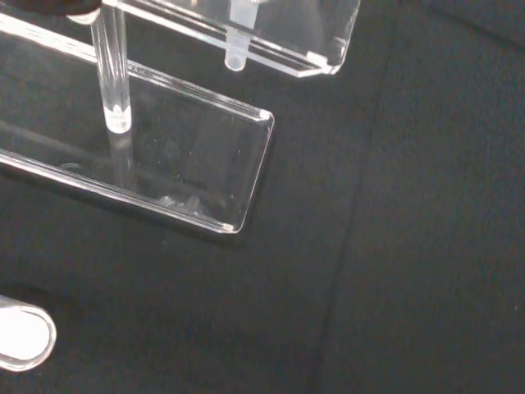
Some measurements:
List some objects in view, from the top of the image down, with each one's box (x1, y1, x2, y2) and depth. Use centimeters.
translucent plastic tube: [225, 0, 266, 71], 16.6 cm
clear plastic tray: [0, 0, 360, 78], 16.8 cm
translucent plastic tube: [91, 6, 131, 134], 23.4 cm
clear plastic tray: [0, 13, 274, 233], 34.5 cm
translucent plastic tube: [0, 296, 57, 372], 28.3 cm

